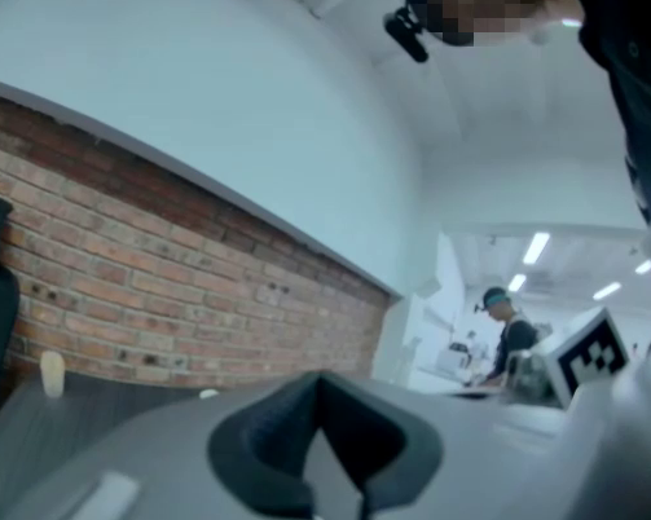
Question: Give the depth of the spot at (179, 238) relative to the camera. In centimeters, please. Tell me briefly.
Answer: The camera sees the spot at (179, 238) at a depth of 50.2 cm.

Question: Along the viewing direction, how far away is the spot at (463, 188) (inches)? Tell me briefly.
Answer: The depth of the spot at (463, 188) is 59.0 in.

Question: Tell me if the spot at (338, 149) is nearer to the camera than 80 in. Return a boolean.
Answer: true

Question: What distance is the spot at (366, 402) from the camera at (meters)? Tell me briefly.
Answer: In this image, the depth of the spot at (366, 402) is roughly 0.067 m.

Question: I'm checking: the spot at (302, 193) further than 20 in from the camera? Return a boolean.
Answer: true

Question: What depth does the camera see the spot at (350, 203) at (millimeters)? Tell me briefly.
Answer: The spot at (350, 203) lies at roughly 904 mm from the camera.

